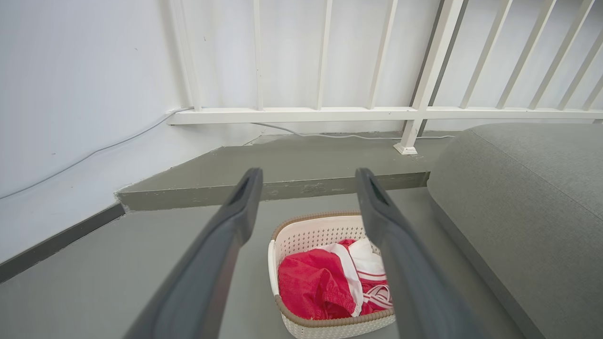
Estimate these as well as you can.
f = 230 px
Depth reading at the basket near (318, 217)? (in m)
It's 0.535m away.
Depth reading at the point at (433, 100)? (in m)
It's 1.021m away.
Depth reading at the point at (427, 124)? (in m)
It's 1.089m away.
